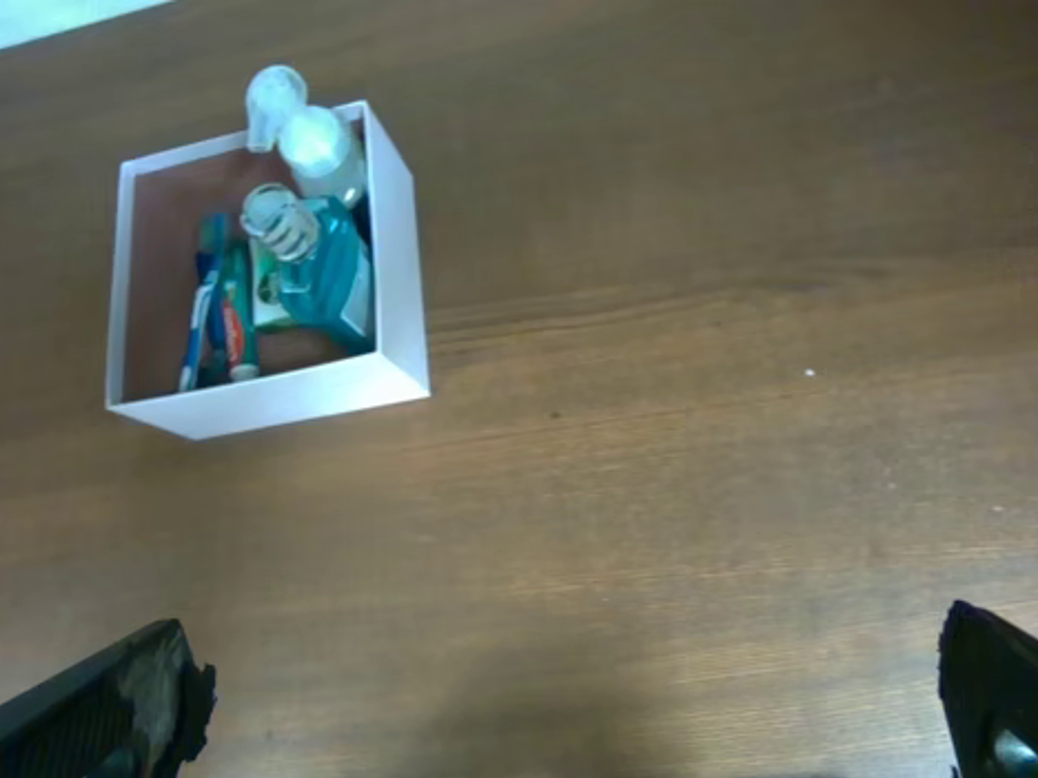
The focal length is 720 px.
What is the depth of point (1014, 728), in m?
0.08
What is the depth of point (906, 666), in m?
0.41
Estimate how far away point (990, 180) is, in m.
0.48
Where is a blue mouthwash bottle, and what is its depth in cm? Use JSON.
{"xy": [304, 229], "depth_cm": 39.0}
